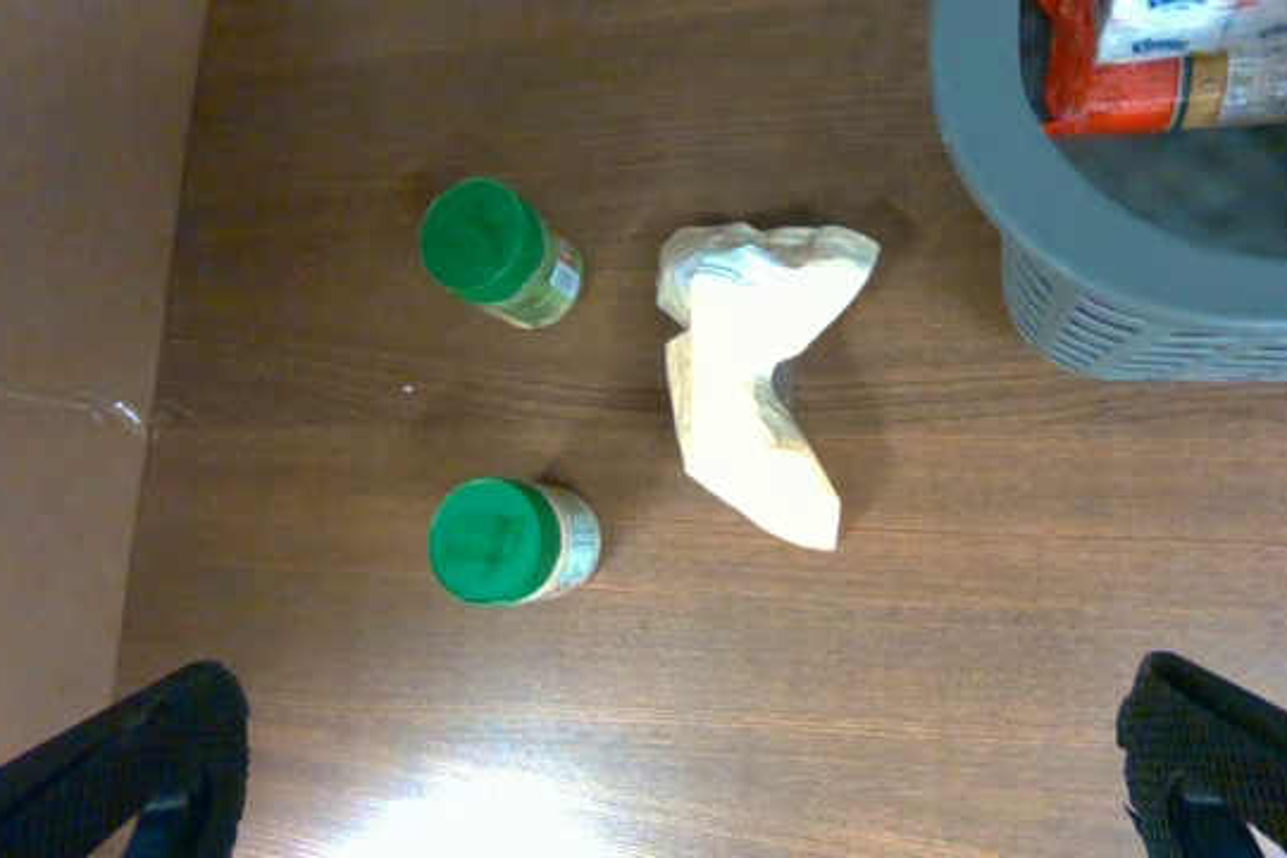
Which one's nearer, the basket @ (1169, 282) or the green-lidded jar @ (496, 253)? Answer: The basket
